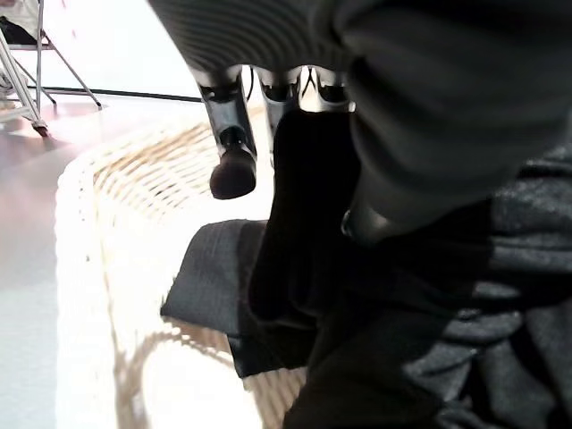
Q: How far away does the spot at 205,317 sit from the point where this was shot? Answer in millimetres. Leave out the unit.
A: 191
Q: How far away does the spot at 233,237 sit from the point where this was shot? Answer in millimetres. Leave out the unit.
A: 194
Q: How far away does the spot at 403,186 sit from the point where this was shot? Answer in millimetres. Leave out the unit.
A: 70
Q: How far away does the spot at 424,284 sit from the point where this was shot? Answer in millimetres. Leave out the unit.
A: 101
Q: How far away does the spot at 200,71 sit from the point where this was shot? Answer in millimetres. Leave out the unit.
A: 90
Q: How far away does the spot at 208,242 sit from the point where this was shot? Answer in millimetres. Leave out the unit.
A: 199
